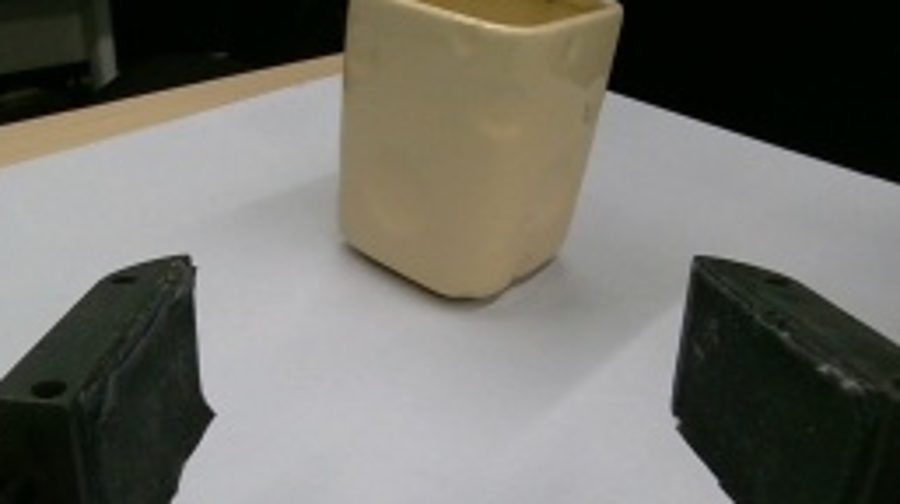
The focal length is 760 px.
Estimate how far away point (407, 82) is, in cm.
26.4
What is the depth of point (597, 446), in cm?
24.5
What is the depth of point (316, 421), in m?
0.243
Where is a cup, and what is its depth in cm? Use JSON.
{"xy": [471, 113], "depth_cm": 25.5}
